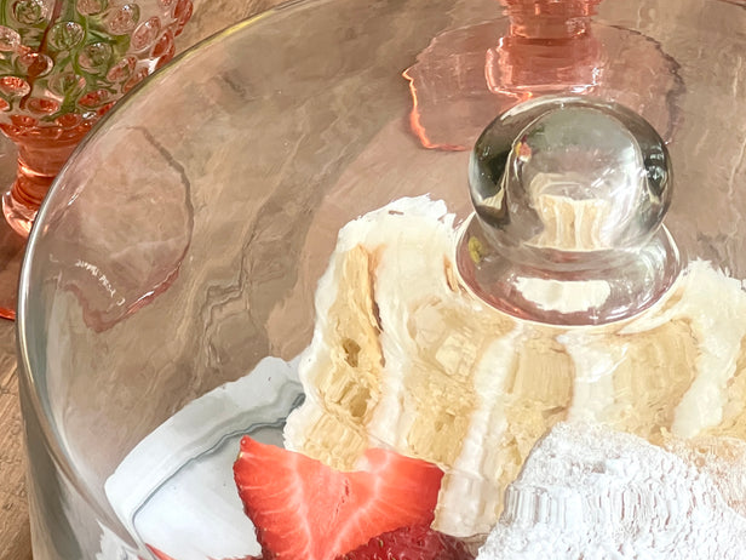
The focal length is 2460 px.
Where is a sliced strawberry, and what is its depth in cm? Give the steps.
Pixel: (327, 503)
Endpoints: (247, 510), (439, 492)
Size in pixels = sqrt((439 - 247)^2 + (510 - 492)^2) = 193 px
True size: about 4.2 cm
Depth = focal length * true size / size in pixels = 2460 * 4.2 / 193 = 53.5 cm
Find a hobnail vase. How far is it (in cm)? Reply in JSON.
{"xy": [23, 44], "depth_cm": 68.8}
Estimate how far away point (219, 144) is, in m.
0.58
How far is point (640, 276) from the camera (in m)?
0.59
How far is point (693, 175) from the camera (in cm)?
60.3
